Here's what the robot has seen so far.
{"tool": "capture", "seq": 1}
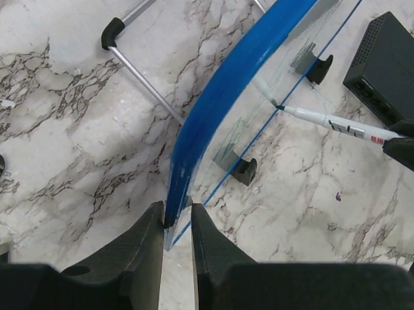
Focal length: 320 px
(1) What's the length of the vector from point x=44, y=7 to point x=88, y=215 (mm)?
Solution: 158 mm
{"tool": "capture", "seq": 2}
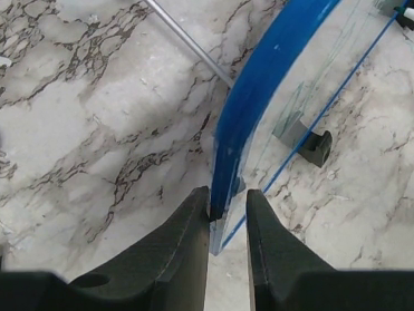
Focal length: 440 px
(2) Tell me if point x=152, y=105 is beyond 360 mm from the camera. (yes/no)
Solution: no
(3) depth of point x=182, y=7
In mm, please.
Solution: 273 mm
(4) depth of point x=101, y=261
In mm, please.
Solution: 251 mm
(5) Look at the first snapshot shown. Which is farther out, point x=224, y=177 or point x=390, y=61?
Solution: point x=390, y=61
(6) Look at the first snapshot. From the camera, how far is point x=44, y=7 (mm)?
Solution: 237 mm
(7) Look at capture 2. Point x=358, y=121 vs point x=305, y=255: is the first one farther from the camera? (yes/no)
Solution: yes
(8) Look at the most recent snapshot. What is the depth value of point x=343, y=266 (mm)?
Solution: 300 mm
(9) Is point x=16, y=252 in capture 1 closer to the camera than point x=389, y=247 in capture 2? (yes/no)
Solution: yes
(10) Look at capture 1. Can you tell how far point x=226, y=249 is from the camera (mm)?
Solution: 90 mm
